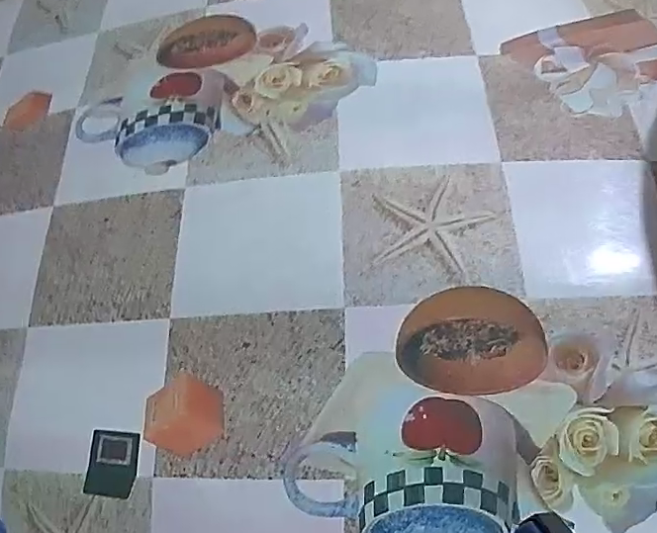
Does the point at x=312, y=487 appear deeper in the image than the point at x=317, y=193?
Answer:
no
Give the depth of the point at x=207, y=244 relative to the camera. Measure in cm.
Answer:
23.9 cm
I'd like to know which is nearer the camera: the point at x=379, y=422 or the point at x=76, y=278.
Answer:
the point at x=379, y=422
